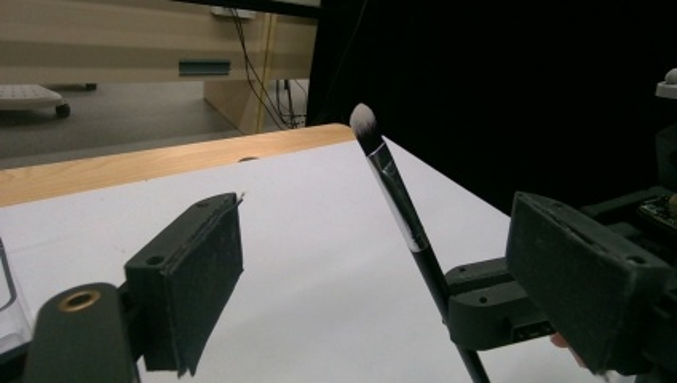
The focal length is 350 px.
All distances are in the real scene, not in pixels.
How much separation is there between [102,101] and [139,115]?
0.749 feet

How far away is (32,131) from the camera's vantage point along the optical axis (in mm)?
1399

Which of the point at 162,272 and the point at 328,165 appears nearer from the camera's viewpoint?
the point at 162,272

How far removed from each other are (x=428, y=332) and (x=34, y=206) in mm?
368

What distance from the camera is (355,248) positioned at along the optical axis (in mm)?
366

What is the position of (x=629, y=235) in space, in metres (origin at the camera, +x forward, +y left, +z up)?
(0.146, -0.124, -0.019)

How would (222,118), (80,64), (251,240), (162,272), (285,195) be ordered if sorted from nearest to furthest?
(162,272), (251,240), (285,195), (80,64), (222,118)

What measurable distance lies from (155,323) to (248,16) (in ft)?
5.160

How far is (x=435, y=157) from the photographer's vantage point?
1416 millimetres

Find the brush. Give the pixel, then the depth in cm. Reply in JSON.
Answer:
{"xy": [396, 195], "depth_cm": 10.8}

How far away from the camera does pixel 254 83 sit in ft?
5.354

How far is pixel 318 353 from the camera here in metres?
0.258

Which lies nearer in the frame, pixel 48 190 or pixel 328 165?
pixel 48 190

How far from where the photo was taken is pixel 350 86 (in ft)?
4.963

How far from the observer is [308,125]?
164.2 cm

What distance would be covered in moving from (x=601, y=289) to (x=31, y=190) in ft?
1.518

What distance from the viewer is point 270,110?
1782 mm

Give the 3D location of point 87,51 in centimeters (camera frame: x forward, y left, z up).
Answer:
(113.2, 82.8, 45.9)
